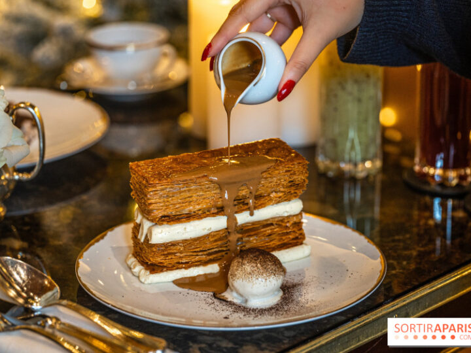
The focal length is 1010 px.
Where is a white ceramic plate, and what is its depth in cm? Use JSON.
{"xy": [190, 308], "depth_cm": 70.5}
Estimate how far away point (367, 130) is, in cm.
92.0
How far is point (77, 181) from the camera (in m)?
0.932
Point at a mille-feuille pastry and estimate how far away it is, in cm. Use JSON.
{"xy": [201, 214], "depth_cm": 74.1}
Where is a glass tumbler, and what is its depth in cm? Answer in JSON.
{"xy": [348, 117], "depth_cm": 91.5}
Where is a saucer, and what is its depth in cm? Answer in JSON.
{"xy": [121, 89], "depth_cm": 111.4}
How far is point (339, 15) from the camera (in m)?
0.760
